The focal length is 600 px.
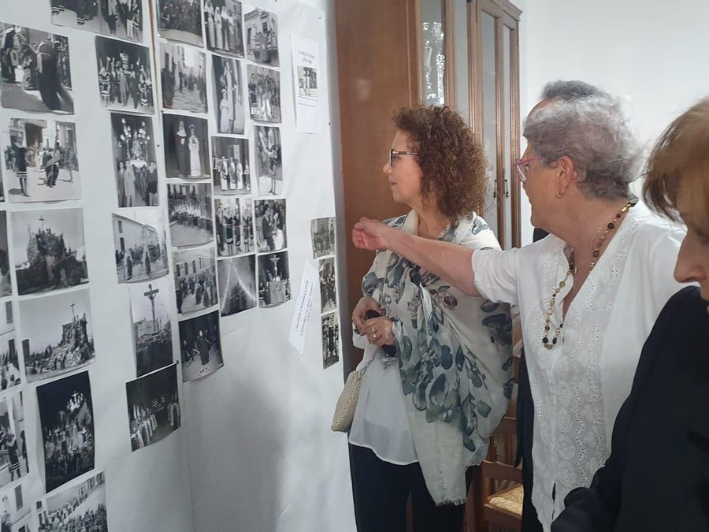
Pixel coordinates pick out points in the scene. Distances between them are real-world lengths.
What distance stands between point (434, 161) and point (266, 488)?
0.98 meters

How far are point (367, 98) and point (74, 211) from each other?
1.03 meters

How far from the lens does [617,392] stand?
40.0 inches

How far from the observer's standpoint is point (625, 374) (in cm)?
101

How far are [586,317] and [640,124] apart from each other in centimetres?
40

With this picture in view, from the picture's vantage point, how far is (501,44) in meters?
2.73

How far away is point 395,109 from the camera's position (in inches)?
68.4

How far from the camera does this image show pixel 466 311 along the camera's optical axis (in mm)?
1454

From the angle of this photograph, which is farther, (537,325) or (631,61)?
(631,61)

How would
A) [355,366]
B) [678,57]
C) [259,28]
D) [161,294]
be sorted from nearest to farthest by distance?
1. [161,294]
2. [259,28]
3. [355,366]
4. [678,57]

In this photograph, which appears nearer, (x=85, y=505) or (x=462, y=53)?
(x=85, y=505)

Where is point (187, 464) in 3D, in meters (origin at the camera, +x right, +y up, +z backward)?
(-0.37, -0.44, -1.35)

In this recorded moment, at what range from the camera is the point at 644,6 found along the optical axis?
135 inches

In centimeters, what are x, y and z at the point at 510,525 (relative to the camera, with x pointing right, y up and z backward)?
(44, -73, -166)

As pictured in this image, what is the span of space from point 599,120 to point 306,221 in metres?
0.87

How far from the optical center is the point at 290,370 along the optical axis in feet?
5.49

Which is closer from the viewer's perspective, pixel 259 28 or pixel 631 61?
pixel 259 28

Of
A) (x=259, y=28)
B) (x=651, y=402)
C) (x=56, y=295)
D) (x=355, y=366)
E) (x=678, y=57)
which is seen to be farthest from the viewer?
(x=678, y=57)

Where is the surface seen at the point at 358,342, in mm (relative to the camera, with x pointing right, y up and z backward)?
(13, -205, -1609)

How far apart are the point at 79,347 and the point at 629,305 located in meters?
0.96

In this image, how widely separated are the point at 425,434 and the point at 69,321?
2.58 ft

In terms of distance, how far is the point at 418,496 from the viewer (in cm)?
147

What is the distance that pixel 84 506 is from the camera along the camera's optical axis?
1.11 metres
